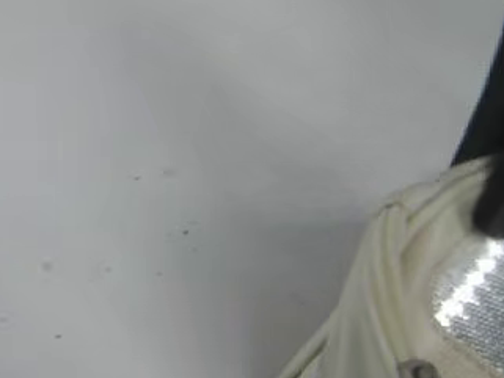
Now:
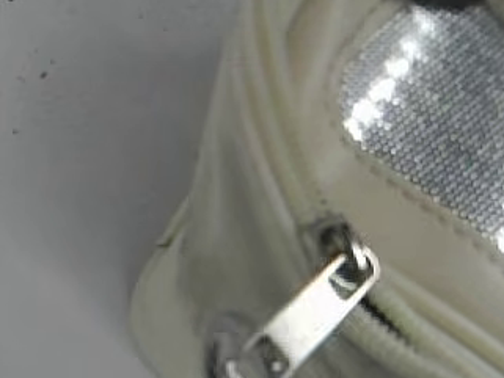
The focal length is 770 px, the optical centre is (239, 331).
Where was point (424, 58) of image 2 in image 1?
[493, 272]
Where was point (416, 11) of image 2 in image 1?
[488, 240]
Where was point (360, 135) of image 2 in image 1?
[446, 323]
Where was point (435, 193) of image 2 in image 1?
[500, 365]
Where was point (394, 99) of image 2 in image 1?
[471, 299]
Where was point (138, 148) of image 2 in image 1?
[256, 303]
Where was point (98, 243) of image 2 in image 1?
out of view
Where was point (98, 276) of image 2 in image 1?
out of view
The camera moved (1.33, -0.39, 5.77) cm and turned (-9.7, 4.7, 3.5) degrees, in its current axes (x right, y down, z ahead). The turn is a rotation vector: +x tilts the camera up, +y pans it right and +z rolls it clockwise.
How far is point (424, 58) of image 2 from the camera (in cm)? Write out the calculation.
In image 1: (493, 272)
Lens distortion: small
Without the rotation = (493, 272) rotated by (9.7, -4.7, -3.5) degrees = (423, 127)
Shift in y = 127 - 58 = 69 px
Pixels from centre = 127 - 331 = -204 px
Depth = (focal length × move down - pixels from centre × move ahead) / shift = (770 × (-0.39) - (-204) × 5.77) / 69 = (-300.3 - (-1177.08)) / 69 = 876.78 / 69 = 12.7 cm
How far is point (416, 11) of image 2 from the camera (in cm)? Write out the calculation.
In image 1: (488, 240)
Lens distortion: small
Without the rotation = (488, 240) rotated by (9.7, -4.7, -3.5) degrees = (417, 94)
Shift in y = 94 - 11 = 83 px
Pixels from centre = 94 - 331 = -237 px
Depth = (focal length × move down - pixels from centre × move ahead) / shift = (770 × (-0.39) - (-237) × 5.77) / 83 = (-300.3 - (-1367.49)) / 83 = 1067.19 / 83 = 12.9 cm
